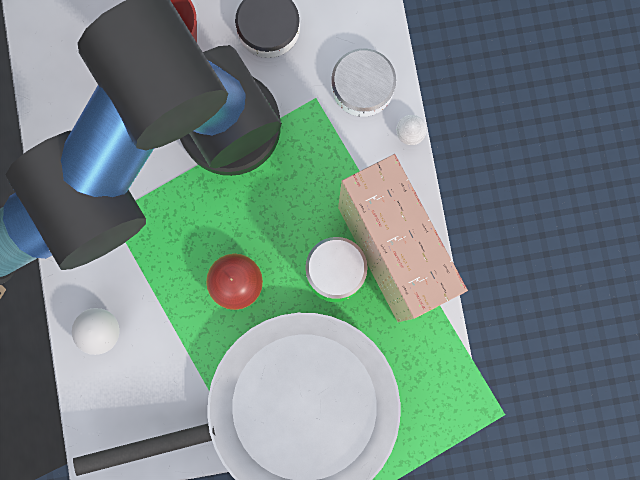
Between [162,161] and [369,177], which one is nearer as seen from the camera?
[369,177]

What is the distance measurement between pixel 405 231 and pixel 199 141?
278 mm

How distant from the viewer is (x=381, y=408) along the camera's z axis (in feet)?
3.781

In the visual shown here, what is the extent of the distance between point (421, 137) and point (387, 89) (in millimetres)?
77

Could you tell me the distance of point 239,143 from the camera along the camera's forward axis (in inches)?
42.35

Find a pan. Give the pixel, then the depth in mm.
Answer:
[289, 406], 1162 mm

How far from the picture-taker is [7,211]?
3.111 ft

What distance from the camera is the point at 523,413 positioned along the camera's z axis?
6.677ft

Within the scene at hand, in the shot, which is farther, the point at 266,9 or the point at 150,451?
the point at 266,9

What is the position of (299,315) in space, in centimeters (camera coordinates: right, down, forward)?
(-2.6, 9.5, 113.5)

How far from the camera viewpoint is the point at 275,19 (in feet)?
3.897

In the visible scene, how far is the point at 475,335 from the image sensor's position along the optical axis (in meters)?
2.054

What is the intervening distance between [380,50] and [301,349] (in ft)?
1.358

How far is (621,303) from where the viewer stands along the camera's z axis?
6.765 ft

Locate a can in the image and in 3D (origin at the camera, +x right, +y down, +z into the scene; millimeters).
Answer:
[363,82], at (57, -205, 1178)

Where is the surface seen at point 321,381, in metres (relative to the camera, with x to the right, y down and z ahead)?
(0.002, 0.182, 1.166)

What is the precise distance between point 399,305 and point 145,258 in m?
0.354

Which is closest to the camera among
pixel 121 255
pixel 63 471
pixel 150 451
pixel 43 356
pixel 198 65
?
pixel 198 65

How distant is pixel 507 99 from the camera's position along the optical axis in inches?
83.24
